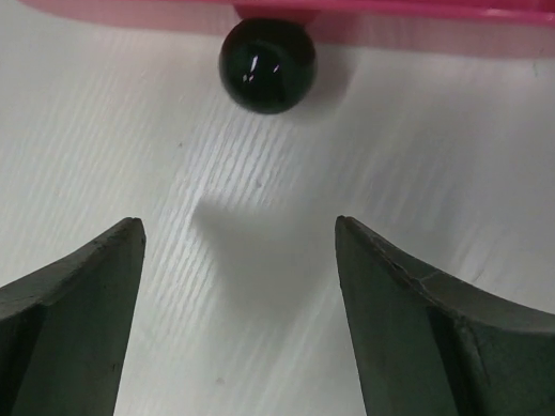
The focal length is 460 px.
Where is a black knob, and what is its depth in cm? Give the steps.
Position in the image: (267, 59)
Edges: (219, 66), (315, 66)
Span in pixels = 315 - 219 = 96 px
Real span ≈ 2.8 cm
Distance from the camera = focal length * real span / span in pixels = 460 * 2.8 / 96 = 13.4 cm
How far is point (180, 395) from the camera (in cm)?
18.0
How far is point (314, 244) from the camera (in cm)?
16.4
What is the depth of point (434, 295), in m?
0.08
